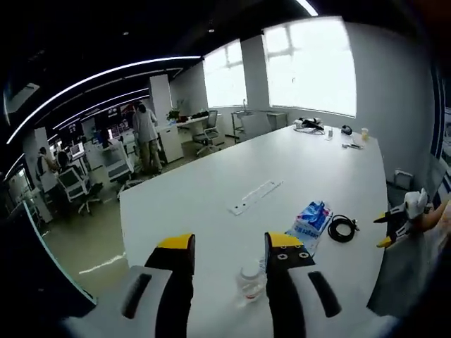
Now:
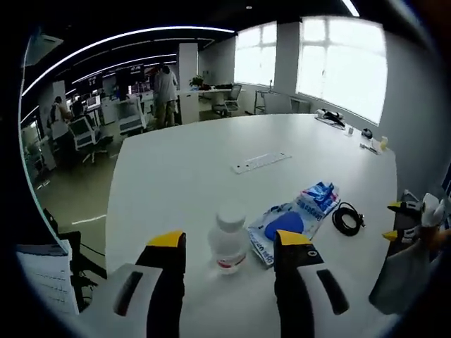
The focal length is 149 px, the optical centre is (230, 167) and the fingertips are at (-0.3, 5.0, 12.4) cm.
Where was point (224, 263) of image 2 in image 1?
[249, 295]
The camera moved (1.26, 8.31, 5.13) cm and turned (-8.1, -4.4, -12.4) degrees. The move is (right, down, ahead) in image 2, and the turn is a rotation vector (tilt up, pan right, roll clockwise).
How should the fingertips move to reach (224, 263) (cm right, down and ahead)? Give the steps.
Same point in image 1: (249, 295)
Lens distortion: too large to triangulate
Depth by eye ~ 17.7 cm
Right of the camera ~ -0.8 cm
Down from the camera ~ 13.4 cm
From the fingertips = (right, down, depth) - fingertips = (-0.8, 13.4, 17.7) - (-0.3, 5.0, 12.4) = (-0.5, 8.4, 5.3) cm
Is that point where the fingertips would close? no
